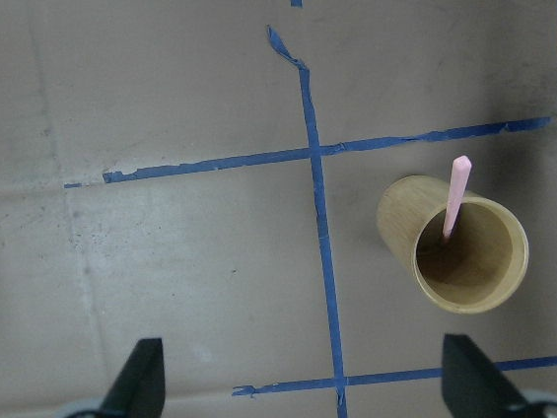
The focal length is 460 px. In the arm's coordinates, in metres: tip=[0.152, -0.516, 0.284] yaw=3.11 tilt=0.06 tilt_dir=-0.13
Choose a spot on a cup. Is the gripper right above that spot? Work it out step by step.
Cup: pixel (468, 274)
Going straight down, the gripper lands at: (296, 215)
Offset right in the image ~ 0.137 m
Offset up in the image ~ -0.036 m
Image right, in the arm's axes = (cos(yaw), sin(yaw)) = (cos(3.11), sin(3.11)) = (-1.000, 0.032)
Image up, in the arm's axes = (-sin(yaw), cos(yaw)) = (-0.032, -1.000)
Move = offset right * image right + offset up * image up = 0.137 * (-1.000, 0.032) + (-0.036) * (-0.032, -1.000) = (-0.136, 0.040) m
New position = tip + move = (0.152, -0.516) + (-0.136, 0.040) = (0.016, -0.476) m
Distance to move = sqrt((-0.136)**2 + 0.040**2) = 0.142 m
Lined up (within 0.02 m)? 0.142 >= 0.02, so no
